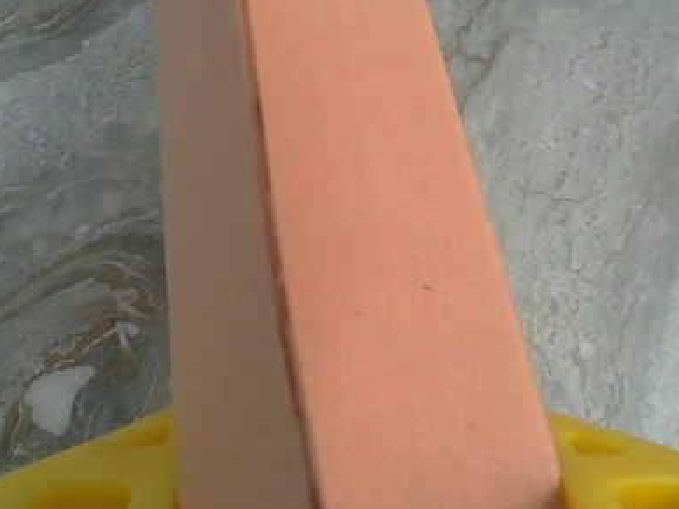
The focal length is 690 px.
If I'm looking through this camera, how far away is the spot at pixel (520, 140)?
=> 0.250 m
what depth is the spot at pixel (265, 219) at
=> 0.078 m
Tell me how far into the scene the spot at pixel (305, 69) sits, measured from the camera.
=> 0.087 m
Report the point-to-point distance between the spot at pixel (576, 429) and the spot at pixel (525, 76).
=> 0.206 m
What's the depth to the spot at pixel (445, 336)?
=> 0.077 m
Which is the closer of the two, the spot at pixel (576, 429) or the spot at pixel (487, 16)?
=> The spot at pixel (576, 429)
